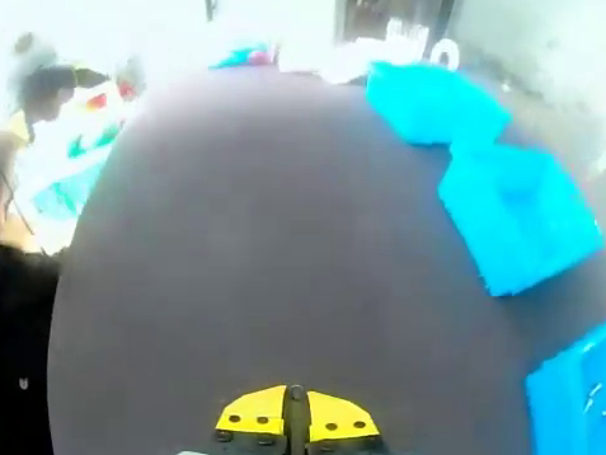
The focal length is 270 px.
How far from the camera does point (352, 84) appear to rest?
0.351 m

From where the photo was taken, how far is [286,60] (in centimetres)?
35.7

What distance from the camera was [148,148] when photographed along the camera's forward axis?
0.858 feet

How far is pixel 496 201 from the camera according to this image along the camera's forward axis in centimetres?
15.0

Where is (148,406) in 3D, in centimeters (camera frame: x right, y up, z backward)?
(-9.4, -10.2, -11.4)

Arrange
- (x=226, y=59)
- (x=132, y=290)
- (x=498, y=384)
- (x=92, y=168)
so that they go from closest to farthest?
(x=498, y=384) < (x=132, y=290) < (x=226, y=59) < (x=92, y=168)

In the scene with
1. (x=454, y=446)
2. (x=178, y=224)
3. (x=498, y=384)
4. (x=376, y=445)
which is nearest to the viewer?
(x=376, y=445)

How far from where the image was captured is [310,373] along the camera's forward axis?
13.3 cm

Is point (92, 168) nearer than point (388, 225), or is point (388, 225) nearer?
point (388, 225)

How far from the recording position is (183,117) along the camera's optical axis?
296 millimetres

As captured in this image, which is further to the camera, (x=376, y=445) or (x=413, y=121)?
(x=413, y=121)

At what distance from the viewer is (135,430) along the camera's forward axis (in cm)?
10.3

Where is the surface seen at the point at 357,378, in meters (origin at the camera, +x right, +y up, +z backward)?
(0.031, -0.083, -0.131)

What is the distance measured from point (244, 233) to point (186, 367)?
10.0 centimetres

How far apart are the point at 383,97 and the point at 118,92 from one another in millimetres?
1656

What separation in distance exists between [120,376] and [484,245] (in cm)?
26.9

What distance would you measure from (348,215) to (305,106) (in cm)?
17.3

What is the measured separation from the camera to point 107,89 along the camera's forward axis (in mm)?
1126

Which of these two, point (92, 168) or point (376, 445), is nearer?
point (376, 445)

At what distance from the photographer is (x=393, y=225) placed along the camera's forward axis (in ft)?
0.643

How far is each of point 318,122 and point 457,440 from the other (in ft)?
1.002

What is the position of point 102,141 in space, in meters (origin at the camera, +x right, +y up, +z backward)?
(-1.017, 0.483, -1.052)

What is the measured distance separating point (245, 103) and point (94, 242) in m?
0.233
